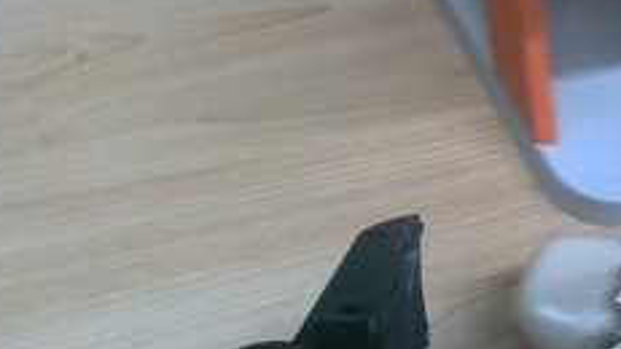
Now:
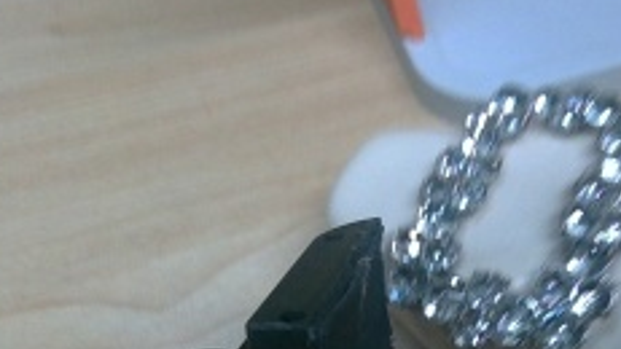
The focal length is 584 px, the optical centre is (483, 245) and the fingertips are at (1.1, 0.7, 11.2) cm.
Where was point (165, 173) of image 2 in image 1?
[327, 256]
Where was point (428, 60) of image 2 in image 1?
[562, 163]
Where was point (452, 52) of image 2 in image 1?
[583, 155]
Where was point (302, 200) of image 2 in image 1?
[456, 286]
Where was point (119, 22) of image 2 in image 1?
[266, 112]
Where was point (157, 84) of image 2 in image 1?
[307, 171]
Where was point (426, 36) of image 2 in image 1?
[559, 141]
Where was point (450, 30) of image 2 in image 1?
[579, 135]
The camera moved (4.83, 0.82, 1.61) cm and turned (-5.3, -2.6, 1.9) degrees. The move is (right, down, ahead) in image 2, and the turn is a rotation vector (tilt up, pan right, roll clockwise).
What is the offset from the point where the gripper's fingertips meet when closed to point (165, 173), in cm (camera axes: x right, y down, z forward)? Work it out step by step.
Match in image 1: (327, 256)
Lens distortion: small
With the camera's turn undone = (327, 256) rotated by (5.3, 2.6, -1.9) degrees = (354, 207)
Parallax in x = 354 - 165 = 189 px
Pixels from centre = 354 - 483 = -129 px
Depth = (focal length * move right - pixels from centre * move ahead) / parallax = (584 * 4.83 - (-129) * 1.61) / 189 = (2820.72 - (-207.69)) / 189 = 3028.41 / 189 = 16.0 cm
Right of the camera = (x - centre x) * depth / focal length = (165 - 483) * 16.0 / 584 = -8.7 cm
Down from the camera = (y - centre y) * depth / focal length = (173 - 245) * 16.0 / 584 = -2.0 cm
From the fingertips = (right, down, depth) - fingertips = (-8.7, -2.0, 16.0) - (1.1, 0.7, 11.2) = (-9.8, -2.7, 4.8) cm
If I closed now, would that point be between the fingertips? no
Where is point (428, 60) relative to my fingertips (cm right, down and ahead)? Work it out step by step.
Match in image 1: (562, 163)
Lens distortion: small
With the camera's turn undone = (562, 163) rotated by (5.3, 2.6, -1.9) degrees = (587, 103)
Parallax in x = 587 - 428 = 159 px
Pixels from centre = 587 - 483 = 104 px
Depth = (focal length * move right - pixels from centre * move ahead) / parallax = (584 * 4.83 - 104 * 1.61) / 159 = (2820.72 - 167.44) / 159 = 2653.28 / 159 = 16.7 cm
Right of the camera = (x - centre x) * depth / focal length = (428 - 483) * 16.7 / 584 = -1.6 cm
Down from the camera = (y - centre y) * depth / focal length = (60 - 245) * 16.7 / 584 = -5.3 cm
From the fingertips = (right, down, depth) - fingertips = (-1.6, -5.3, 16.7) - (1.1, 0.7, 11.2) = (-2.7, -6.0, 5.5) cm
If I closed now, would that point be between the fingertips? no
